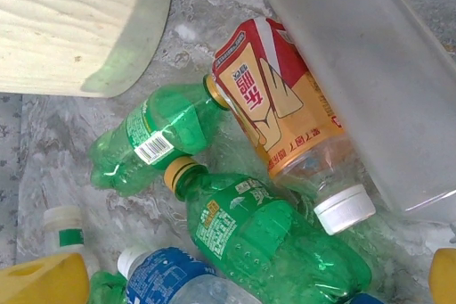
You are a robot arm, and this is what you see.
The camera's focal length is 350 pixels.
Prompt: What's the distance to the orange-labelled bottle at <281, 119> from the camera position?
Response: 7.4 in or so.

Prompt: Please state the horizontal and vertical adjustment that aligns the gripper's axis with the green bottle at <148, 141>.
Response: The in-plane displacement from the gripper axis to the green bottle at <148, 141> amounts to 3.3 in left and 1.8 in down.

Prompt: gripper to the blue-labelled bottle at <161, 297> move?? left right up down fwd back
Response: Head 2.6 in left, 5.3 in down and 4.0 in forward.

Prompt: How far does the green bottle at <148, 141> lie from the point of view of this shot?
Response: 10.5 in.

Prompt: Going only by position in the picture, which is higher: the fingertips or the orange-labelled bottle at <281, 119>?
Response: The orange-labelled bottle at <281, 119> is higher in the picture.

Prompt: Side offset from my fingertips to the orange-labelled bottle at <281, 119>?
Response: 0.5 in right, more or less.

